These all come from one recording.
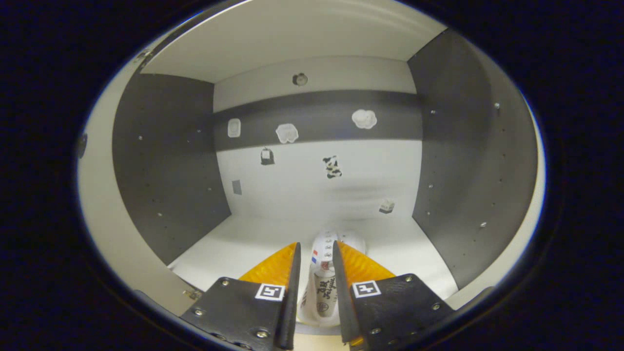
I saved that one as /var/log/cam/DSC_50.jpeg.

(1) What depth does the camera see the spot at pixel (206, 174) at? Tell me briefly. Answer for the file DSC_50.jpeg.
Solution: I'd say 0.341 m.
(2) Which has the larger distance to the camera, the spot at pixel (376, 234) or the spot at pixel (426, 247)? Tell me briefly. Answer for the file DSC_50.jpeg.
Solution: The spot at pixel (376, 234).
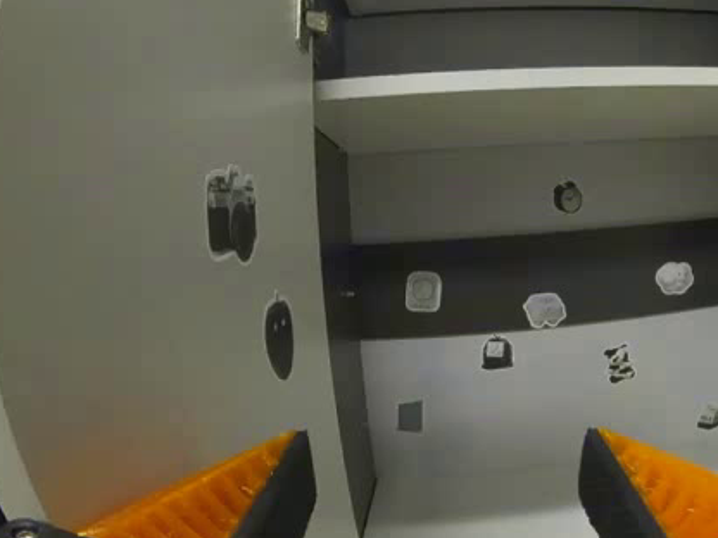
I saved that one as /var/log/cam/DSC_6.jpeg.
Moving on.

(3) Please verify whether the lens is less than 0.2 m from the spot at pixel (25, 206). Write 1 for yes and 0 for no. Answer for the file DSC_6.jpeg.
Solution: 1
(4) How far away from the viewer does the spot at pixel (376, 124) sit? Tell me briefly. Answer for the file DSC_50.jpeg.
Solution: Somewhere near 0.292 m.
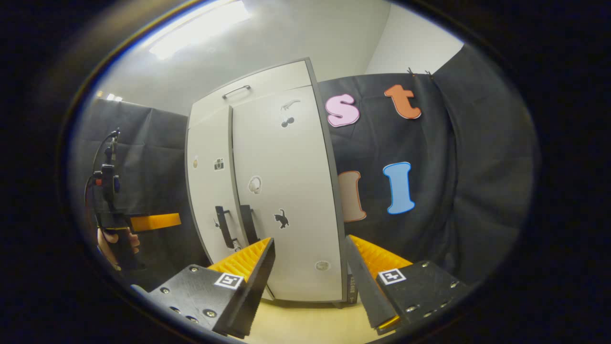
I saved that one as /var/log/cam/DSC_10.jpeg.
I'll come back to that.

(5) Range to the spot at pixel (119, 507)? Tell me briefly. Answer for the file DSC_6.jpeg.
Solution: Approximately 0.110 m.
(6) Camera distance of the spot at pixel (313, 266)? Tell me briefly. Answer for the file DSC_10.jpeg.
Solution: 0.386 m, roughly.
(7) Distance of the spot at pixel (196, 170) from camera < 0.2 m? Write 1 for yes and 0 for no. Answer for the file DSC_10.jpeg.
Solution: 0
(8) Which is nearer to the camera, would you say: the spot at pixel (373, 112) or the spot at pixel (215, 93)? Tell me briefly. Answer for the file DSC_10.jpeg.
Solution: The spot at pixel (215, 93) is closer.
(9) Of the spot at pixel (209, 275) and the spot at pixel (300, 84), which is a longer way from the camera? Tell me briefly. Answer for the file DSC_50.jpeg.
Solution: The spot at pixel (300, 84), by depth.
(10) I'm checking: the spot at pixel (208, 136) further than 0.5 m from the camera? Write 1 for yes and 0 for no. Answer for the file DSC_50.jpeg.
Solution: 0
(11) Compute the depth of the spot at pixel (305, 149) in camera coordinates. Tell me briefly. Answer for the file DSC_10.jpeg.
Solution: The spot at pixel (305, 149) sits about 0.393 m away.
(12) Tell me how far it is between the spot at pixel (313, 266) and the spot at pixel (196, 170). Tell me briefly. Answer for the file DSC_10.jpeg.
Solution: My estimate is 0.544 m.
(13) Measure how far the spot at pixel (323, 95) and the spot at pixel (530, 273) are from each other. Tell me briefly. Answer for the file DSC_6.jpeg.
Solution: Looks like 0.322 m.
